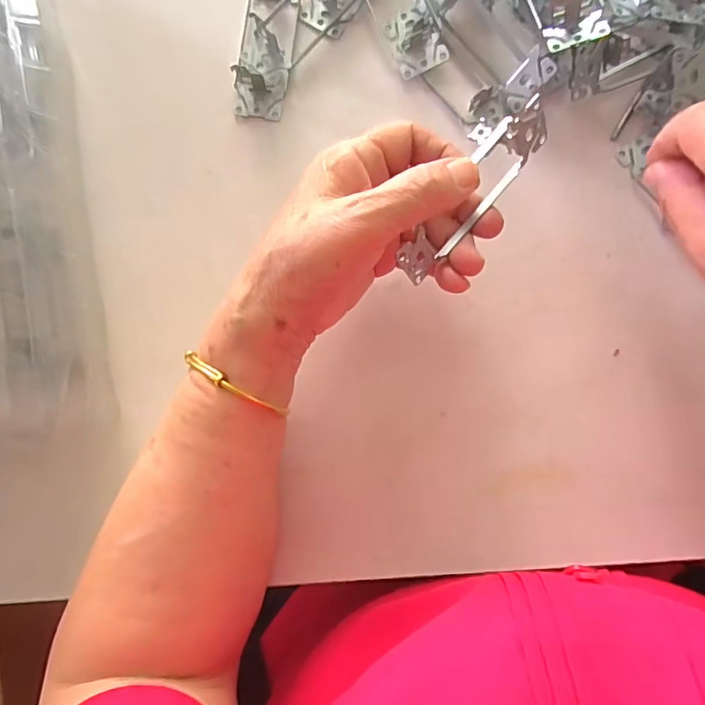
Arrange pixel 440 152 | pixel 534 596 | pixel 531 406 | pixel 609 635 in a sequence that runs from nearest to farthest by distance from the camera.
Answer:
pixel 609 635, pixel 534 596, pixel 440 152, pixel 531 406

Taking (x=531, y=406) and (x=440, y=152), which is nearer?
(x=440, y=152)

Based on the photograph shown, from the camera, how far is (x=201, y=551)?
0.25m

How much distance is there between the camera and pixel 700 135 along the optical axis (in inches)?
8.98

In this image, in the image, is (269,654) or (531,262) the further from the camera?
(269,654)

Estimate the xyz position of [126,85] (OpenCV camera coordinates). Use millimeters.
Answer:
(-158, -186, 334)

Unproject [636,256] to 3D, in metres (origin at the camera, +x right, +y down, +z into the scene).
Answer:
(0.182, -0.061, 0.319)

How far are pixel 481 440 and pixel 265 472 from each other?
0.458 ft

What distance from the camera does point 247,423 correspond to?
252mm

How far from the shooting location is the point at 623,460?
1.008 ft

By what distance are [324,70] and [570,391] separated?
0.890 feet

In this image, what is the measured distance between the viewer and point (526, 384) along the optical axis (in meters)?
0.32

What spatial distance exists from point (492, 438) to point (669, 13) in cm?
27.0

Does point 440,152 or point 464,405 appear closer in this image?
point 440,152

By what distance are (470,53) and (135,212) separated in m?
0.25

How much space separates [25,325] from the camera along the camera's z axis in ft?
0.89

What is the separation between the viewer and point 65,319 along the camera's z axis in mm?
302

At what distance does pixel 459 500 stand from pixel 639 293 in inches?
6.92

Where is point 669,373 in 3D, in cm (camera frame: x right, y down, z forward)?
(19.6, 1.3, 30.9)

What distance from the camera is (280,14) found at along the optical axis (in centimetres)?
33.5

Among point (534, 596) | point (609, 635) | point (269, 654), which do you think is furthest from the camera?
point (269, 654)

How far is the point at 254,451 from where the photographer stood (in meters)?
0.26

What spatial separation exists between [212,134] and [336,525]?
10.78 inches
